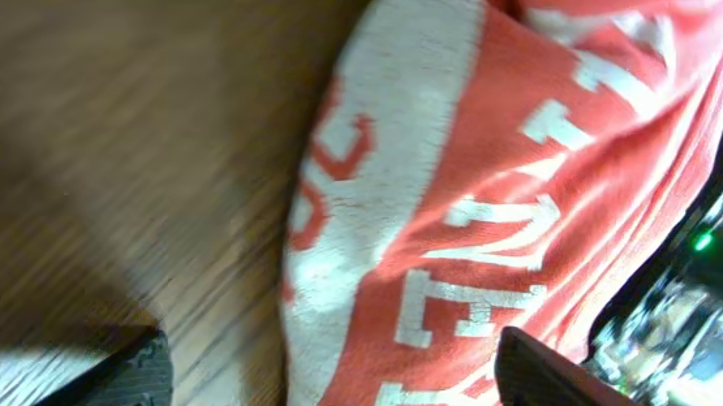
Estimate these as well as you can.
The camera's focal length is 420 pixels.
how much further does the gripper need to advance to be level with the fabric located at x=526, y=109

0.8 centimetres

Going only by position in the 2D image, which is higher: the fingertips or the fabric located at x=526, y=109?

the fabric located at x=526, y=109

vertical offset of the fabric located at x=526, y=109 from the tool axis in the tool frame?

up by 5.3 centimetres

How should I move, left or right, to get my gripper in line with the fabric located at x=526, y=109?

right

